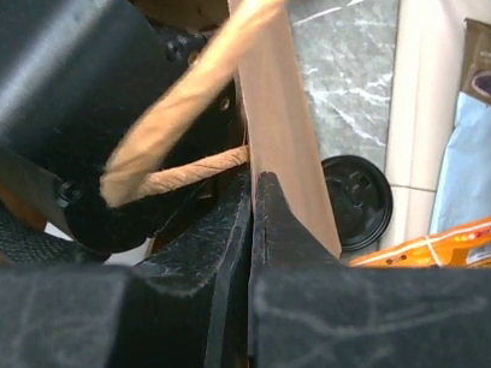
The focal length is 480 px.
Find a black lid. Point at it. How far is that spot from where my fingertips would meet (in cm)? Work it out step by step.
Where the fingertips would meet: at (256, 181), depth: about 14.9 cm
Black lid: at (359, 190), depth: about 47.1 cm
Ahead = object depth - fingertip depth = 47.1 - 14.9 = 32.2 cm
Right of the fingertips: about 9.0 cm
Down from the fingertips: about 4.9 cm
Straight-line distance = sqrt(ahead^2 + right^2 + down^2) = sqrt(32.2^2 + 9.0^2 + 4.9^2) = 33.8 cm
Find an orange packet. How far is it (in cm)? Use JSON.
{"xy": [490, 242], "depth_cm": 43.1}
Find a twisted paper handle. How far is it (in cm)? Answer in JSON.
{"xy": [129, 179], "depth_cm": 9.8}
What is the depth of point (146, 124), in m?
0.097
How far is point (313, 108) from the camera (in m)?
0.495
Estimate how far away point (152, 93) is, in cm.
10.2
